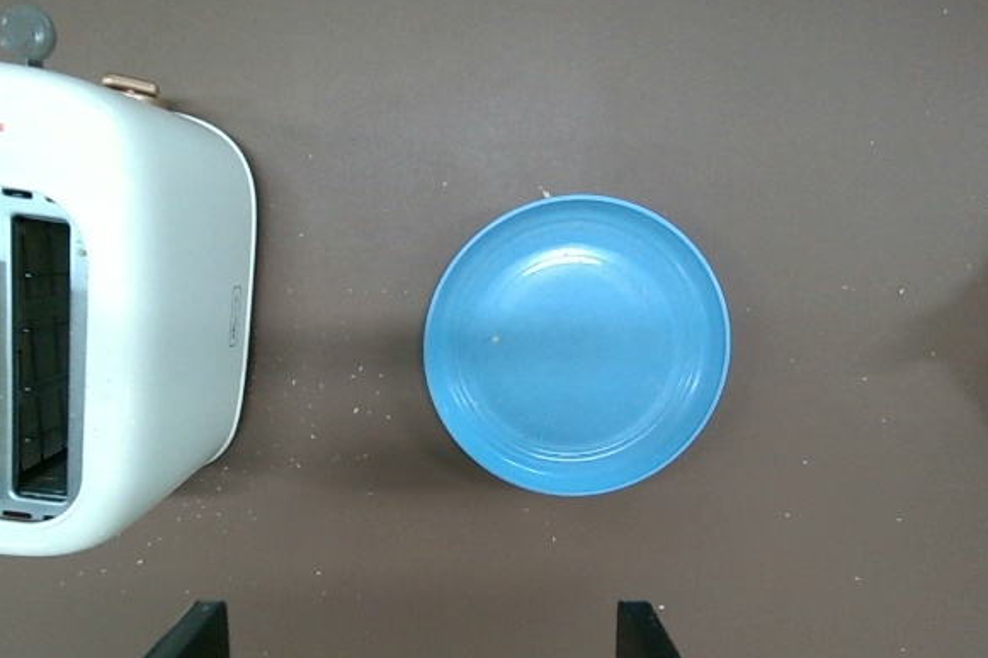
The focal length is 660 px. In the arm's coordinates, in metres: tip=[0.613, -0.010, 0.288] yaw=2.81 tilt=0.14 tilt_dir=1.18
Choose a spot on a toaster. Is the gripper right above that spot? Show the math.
Toaster: at (104, 204)
Where the gripper would land: (454, 365)
Offset right in the picture: about -0.142 m
Offset up in the picture: about 0.105 m
Picture right, in the arm's axes = (cos(yaw), sin(yaw)) = (cos(2.81), sin(2.81)) = (-0.946, 0.326)
Picture up, in the arm's axes = (-sin(yaw), cos(yaw)) = (-0.326, -0.946)
Move = offset right * picture right + offset up * picture up = -0.142 * (-0.946, 0.326) + 0.105 * (-0.326, -0.946) = (0.100, -0.146) m
Target = tip + move = (0.613, -0.010) + (0.100, -0.146) = (0.713, -0.156) m
Length of the move = sqrt(0.100^2 + (-0.146)^2) = 0.177 m
Lined up (within 0.02 m)? 0.177 >= 0.02, so no
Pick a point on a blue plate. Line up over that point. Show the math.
Blue plate: at (575, 337)
Where the gripper would land: (454, 365)
Offset right in the picture: about 0.081 m
Offset up in the picture: about 0.015 m
Picture right, in the arm's axes = (cos(yaw), sin(yaw)) = (cos(2.81), sin(2.81)) = (-0.946, 0.326)
Picture up, in the arm's axes = (-sin(yaw), cos(yaw)) = (-0.326, -0.946)
Move = offset right * picture right + offset up * picture up = 0.081 * (-0.946, 0.326) + 0.015 * (-0.326, -0.946) = (-0.082, 0.012) m
Target = tip + move = (0.613, -0.010) + (-0.082, 0.012) = (0.531, 0.002) m
Length of the move = sqrt((-0.082)^2 + 0.012^2) = 0.083 m
Lined up before moving (within 0.02 m)? 0.083 >= 0.02, so no
